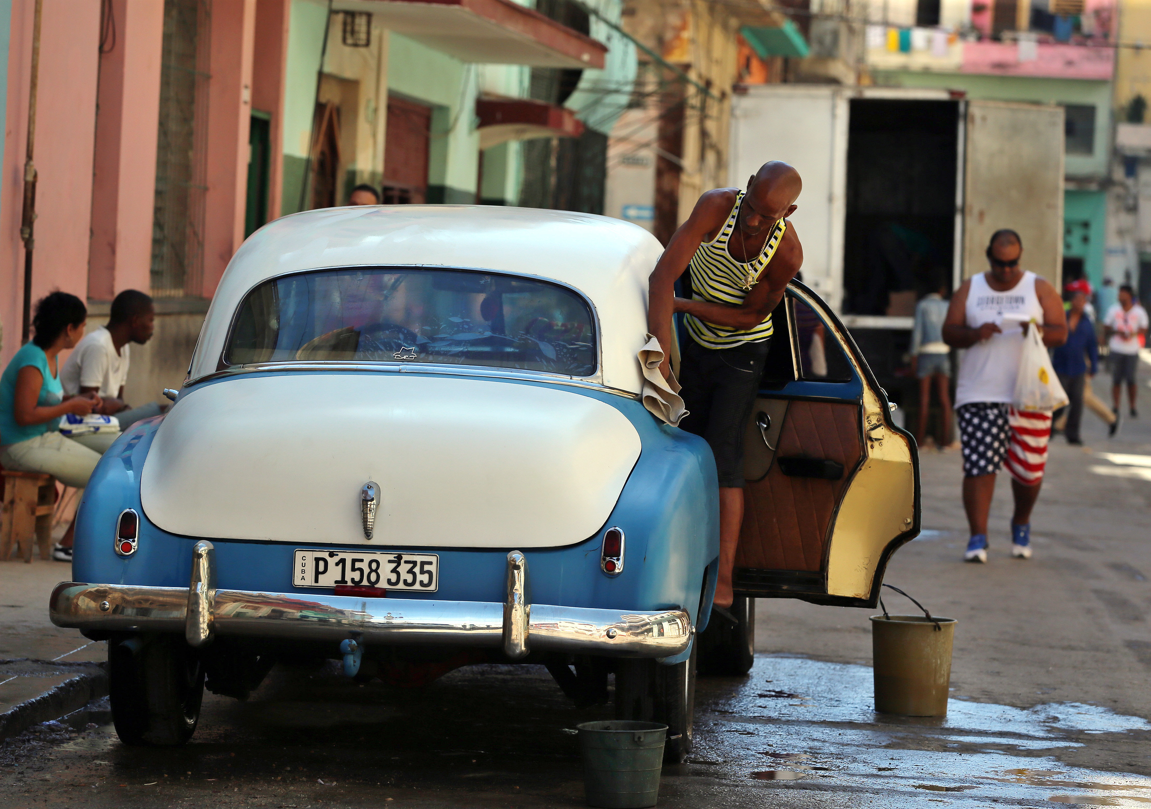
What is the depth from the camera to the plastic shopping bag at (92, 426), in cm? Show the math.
Opposite edges: (58, 424), (119, 424)
Real span parallel to the image plane ≈ 33.8 cm
Span in the image = 119 - 58 = 61 px
Focal length ≈ 3220 px
Depth = focal length × real span / span in the image = 3220 × 33.8 / 61 = 1784.2 cm
